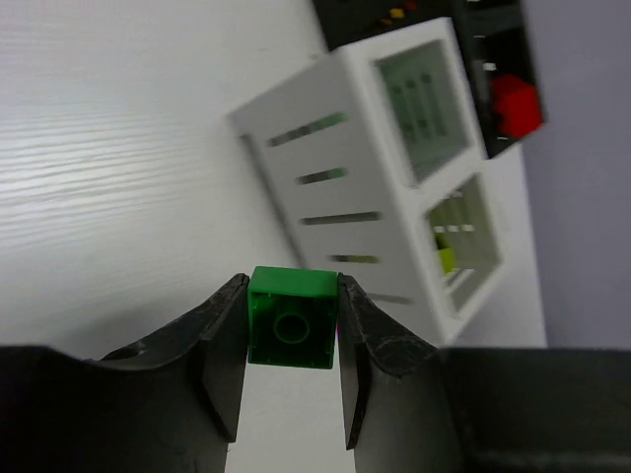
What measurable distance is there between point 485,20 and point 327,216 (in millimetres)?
187

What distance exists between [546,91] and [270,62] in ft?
1.635

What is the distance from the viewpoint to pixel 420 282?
0.236m

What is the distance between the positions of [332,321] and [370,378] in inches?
2.76

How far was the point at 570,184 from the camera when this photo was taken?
605 mm

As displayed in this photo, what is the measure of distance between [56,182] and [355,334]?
22.1 cm

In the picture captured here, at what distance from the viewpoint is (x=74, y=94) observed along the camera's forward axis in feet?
0.770

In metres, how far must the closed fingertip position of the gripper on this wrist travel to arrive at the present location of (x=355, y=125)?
0.108

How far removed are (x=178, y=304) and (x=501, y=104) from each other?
268 mm

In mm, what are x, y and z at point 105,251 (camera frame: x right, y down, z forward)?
(-129, 7, 244)

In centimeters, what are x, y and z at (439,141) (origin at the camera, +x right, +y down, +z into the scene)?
(9.6, -7.2, 28.2)

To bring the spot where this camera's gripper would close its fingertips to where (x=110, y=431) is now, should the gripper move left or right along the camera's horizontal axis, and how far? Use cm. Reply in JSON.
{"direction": "left", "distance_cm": 2.1}

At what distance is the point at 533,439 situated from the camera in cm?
2.9

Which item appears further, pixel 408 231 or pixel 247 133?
pixel 247 133

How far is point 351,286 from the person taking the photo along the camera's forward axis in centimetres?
12.7

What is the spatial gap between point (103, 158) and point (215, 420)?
0.210m

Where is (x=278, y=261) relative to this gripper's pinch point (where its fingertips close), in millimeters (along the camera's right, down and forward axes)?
(-19, 1, 174)

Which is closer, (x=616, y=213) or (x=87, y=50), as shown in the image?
(x=87, y=50)

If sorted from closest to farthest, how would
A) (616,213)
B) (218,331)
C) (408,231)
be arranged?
(218,331)
(408,231)
(616,213)

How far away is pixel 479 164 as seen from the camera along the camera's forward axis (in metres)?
0.274

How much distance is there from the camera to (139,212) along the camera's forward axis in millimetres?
257

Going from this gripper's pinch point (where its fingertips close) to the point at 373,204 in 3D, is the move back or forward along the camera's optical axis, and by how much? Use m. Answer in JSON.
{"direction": "forward", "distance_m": 0.084}

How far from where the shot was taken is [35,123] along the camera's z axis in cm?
22.3

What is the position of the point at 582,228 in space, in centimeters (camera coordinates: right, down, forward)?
(43.5, -1.9, 60.7)

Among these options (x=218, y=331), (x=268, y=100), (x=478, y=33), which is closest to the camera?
(x=218, y=331)

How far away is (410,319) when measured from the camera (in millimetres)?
258

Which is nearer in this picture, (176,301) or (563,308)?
(176,301)
